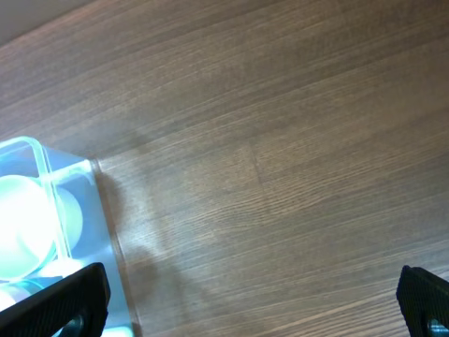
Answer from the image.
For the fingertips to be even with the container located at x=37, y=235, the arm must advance 24 centimetres.
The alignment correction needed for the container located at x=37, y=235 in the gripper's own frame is 29 centimetres to the left and 17 centimetres down.
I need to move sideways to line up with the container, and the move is 29 centimetres to the left.
